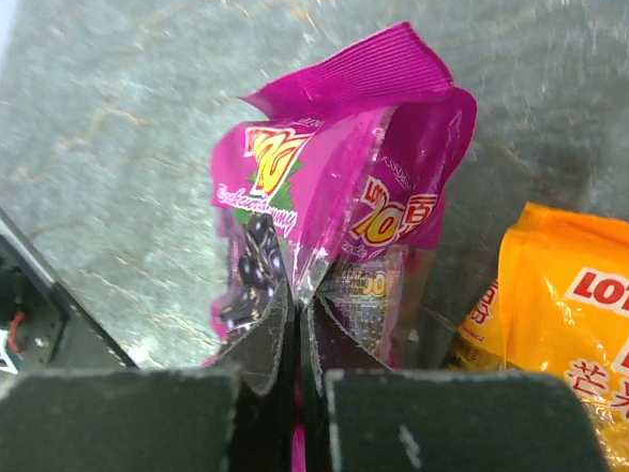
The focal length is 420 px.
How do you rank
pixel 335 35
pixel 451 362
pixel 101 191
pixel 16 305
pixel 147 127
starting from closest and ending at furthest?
pixel 451 362
pixel 335 35
pixel 147 127
pixel 101 191
pixel 16 305

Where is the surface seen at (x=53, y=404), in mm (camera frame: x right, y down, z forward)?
(-20, 13, 32)

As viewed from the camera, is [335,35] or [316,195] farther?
[335,35]

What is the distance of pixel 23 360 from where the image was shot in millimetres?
432

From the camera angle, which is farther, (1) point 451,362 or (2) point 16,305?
(2) point 16,305

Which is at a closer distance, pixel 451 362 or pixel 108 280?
pixel 451 362

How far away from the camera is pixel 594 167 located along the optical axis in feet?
0.601

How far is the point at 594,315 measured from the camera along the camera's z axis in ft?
0.413

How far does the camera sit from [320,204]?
0.410 feet

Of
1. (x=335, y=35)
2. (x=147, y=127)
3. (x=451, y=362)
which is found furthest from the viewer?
(x=147, y=127)

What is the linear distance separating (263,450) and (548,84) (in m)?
0.207

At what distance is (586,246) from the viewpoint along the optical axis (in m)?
0.137

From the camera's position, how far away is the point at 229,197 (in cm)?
18.5

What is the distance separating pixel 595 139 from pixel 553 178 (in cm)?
2.2

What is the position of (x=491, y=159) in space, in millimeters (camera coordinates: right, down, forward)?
(86, -38, 206)

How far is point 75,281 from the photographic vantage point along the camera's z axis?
402mm

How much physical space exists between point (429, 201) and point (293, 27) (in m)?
0.195

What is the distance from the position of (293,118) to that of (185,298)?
7.56 inches

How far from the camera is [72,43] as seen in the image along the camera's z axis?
1.453 ft

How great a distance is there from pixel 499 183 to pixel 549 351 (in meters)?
0.094

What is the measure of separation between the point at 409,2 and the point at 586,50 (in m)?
0.096

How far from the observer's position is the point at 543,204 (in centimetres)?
19.3

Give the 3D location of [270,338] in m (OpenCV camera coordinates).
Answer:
(-0.010, 0.023, 0.094)
